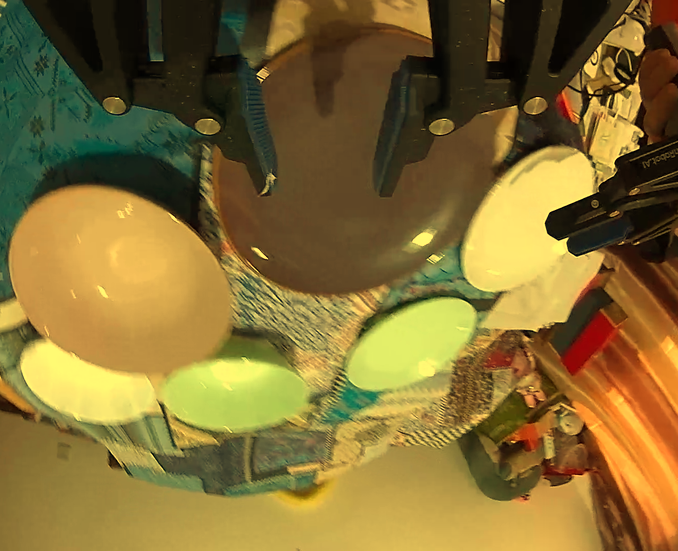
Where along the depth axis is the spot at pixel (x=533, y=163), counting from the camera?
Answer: 237 mm
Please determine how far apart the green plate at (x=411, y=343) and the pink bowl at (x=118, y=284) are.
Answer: 349 mm
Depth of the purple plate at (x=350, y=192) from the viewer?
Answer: 209 mm
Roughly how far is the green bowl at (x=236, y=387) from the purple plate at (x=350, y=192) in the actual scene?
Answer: 251 mm
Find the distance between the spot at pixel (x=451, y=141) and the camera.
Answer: 198 mm
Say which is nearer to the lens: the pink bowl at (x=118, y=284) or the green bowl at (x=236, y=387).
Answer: The pink bowl
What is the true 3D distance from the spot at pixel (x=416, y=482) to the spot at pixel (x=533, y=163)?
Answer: 1666 mm
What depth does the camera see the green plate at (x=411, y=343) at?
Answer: 411 mm
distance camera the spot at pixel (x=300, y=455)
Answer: 677 mm
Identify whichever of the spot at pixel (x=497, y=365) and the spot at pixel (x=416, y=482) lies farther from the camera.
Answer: The spot at pixel (x=416, y=482)
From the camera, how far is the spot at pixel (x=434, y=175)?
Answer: 219 mm
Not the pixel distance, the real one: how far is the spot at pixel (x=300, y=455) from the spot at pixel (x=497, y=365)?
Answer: 684 mm
